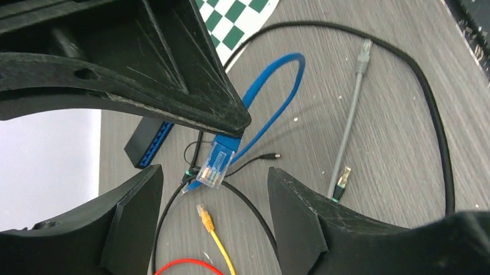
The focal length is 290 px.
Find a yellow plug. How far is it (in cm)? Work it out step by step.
Location: (203, 213)
Edges: (199, 204), (212, 230)
Span in the image = sqrt((212 - 199)**2 + (230 - 204)**2) = 29 px
Actual span ~ 4.4 cm
Depth = focal length * actual span / span in the image = 290 * 4.4 / 29 = 44.0 cm
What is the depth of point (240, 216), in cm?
41.2
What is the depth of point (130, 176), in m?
0.612
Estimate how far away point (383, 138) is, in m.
0.313
